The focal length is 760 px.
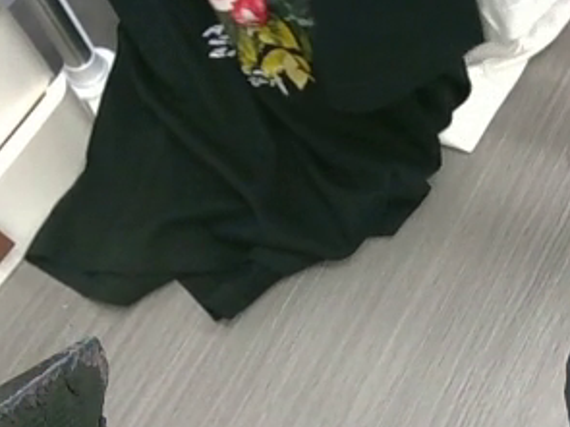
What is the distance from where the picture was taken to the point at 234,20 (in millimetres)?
495

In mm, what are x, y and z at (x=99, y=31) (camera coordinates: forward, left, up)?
(740, 171, 169)

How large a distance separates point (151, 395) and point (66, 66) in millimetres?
285

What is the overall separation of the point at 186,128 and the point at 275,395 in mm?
216

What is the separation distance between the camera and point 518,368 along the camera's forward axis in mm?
498

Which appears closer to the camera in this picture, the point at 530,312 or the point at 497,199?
the point at 530,312

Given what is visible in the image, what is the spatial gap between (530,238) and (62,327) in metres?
0.36

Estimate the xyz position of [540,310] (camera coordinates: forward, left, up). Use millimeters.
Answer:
(514, -179, -67)

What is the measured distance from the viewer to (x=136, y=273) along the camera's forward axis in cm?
57.6

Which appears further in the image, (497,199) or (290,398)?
(497,199)

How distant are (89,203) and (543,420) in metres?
0.38

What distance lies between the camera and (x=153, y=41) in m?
0.58

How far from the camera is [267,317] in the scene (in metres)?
0.56

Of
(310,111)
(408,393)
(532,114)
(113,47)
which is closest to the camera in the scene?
(408,393)

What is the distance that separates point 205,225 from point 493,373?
235mm

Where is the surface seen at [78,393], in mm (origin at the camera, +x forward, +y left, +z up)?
(137, 36, -32)

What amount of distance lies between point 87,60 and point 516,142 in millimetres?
360

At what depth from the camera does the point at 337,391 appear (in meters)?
0.52

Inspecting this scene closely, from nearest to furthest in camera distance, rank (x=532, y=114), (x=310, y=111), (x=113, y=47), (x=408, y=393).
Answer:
(x=408, y=393), (x=310, y=111), (x=532, y=114), (x=113, y=47)

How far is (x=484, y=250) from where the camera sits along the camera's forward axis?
1.791 ft

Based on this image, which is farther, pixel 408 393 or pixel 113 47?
pixel 113 47

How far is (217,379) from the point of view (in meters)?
0.54

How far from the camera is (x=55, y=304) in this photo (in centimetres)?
60.0
